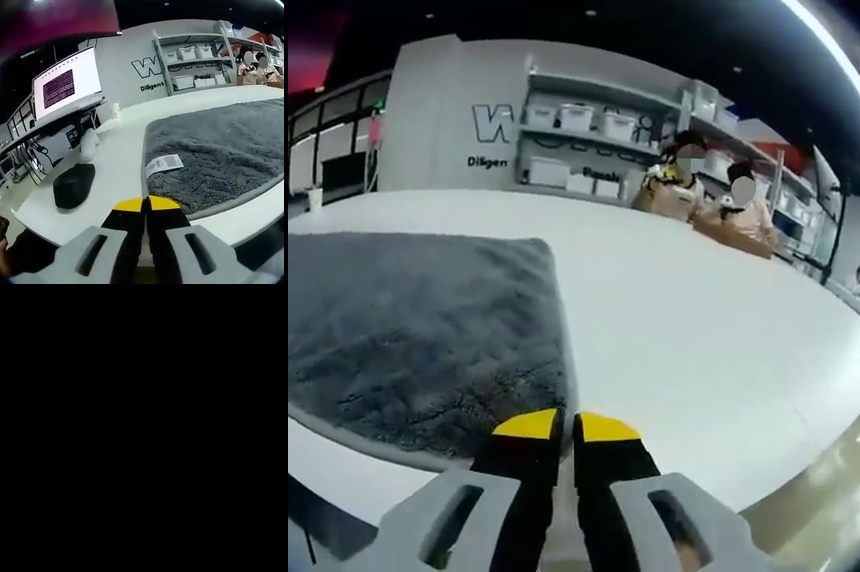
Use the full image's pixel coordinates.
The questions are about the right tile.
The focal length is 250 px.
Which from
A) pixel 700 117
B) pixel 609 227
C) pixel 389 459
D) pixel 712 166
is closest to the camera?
pixel 389 459

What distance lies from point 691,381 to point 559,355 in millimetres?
95

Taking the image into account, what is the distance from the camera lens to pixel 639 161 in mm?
2658

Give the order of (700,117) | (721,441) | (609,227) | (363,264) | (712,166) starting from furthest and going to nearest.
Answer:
(712,166) → (700,117) → (609,227) → (363,264) → (721,441)

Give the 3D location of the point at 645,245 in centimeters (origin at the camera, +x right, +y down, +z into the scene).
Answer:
(14.8, -8.6, 50.7)

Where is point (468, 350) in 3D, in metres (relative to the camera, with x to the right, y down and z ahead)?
(-0.065, 0.039, 0.144)

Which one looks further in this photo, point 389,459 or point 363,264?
point 363,264

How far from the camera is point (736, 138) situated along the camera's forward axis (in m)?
2.083

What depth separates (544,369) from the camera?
14.0cm

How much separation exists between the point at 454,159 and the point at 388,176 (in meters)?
0.879

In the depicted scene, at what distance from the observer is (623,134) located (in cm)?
196.1

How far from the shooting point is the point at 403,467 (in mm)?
67

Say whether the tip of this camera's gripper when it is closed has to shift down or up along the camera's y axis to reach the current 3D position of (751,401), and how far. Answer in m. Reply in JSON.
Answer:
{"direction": "down", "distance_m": 0.022}

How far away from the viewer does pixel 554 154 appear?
2.526m

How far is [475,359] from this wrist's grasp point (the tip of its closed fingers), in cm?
6.6

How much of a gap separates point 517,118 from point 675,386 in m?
2.957

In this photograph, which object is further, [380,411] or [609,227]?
[609,227]

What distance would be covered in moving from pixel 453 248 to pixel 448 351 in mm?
204

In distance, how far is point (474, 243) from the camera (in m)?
0.328

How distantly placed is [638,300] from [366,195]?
1.245 metres

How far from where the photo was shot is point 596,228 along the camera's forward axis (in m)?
0.571

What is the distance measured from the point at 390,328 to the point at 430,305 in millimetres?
41

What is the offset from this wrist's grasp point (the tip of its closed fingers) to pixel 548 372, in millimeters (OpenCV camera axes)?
(-18, -11, 13)

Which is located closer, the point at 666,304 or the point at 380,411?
the point at 380,411

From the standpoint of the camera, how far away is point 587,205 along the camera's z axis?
37.80 inches

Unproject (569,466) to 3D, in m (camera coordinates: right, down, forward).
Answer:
(-0.001, 0.079, 0.090)

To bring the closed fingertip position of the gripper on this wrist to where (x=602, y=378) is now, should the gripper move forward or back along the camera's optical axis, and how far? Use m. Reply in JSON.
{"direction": "forward", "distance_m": 0.022}
